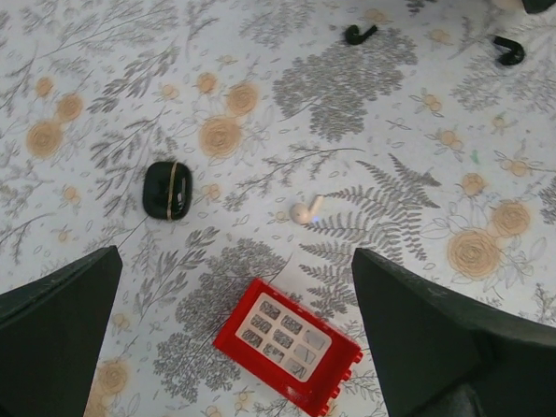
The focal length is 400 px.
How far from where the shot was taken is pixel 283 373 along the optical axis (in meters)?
0.334

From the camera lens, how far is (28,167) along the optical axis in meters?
0.380

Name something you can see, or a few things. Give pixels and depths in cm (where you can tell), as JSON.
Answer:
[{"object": "gold band", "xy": [171, 188]}, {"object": "red block", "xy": [288, 345], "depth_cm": 34.0}]

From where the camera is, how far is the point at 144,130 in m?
0.376

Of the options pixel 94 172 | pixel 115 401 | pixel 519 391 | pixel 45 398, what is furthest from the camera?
pixel 94 172

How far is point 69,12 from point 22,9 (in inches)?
2.25

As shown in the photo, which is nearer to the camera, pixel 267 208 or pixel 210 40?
pixel 267 208

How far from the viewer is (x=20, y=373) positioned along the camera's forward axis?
7.8cm

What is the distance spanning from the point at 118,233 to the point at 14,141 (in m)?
0.152

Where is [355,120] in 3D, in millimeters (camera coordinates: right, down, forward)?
(67, -78, 363)

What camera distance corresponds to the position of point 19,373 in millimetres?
78

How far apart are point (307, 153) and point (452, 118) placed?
126mm

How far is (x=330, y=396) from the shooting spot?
30.6 cm

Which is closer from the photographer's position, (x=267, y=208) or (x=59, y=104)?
(x=267, y=208)

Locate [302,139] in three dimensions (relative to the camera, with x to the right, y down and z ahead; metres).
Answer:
(0.021, -0.062, 0.364)

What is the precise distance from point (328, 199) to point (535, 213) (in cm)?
16.5

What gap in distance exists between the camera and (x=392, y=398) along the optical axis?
0.114 m

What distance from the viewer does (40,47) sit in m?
0.397
